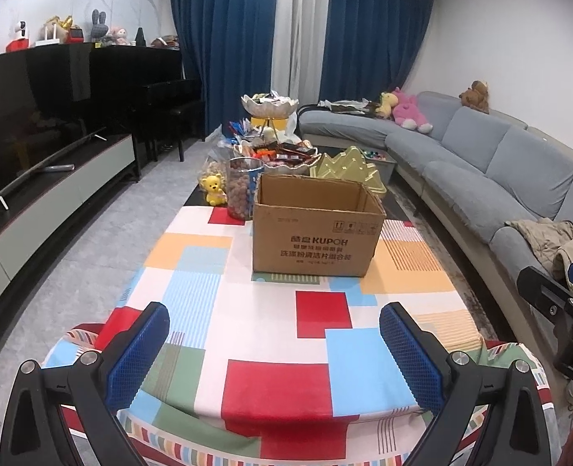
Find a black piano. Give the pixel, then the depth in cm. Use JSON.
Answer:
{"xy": [161, 89], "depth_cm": 154.7}

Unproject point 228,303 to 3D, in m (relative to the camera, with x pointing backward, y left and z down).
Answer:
(-0.434, 0.102, 0.125)

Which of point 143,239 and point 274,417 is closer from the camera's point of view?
point 274,417

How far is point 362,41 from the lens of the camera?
7.137ft

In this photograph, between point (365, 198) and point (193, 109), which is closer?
point (365, 198)

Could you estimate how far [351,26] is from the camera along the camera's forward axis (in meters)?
2.059

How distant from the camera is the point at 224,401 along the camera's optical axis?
0.941ft

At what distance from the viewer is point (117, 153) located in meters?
1.371

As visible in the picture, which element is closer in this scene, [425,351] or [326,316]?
[425,351]

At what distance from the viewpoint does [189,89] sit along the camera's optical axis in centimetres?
212.7

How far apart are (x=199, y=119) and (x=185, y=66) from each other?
2.287 feet

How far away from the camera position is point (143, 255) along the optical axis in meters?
1.083

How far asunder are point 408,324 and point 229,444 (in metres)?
0.334

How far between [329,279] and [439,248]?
1.128 m

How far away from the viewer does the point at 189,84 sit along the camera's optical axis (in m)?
2.116

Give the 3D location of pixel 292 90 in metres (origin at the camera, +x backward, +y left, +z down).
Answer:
(-2.478, -0.084, -1.538)

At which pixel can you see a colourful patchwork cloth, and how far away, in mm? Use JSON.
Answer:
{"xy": [273, 348], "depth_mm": 369}

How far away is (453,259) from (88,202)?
2098 millimetres

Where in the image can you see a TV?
(23, 114)

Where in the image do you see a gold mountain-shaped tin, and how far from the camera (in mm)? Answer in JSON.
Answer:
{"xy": [350, 169], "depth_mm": 630}

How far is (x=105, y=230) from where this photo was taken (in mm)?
1202

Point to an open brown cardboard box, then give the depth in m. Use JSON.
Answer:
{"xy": [317, 235], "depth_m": 0.447}
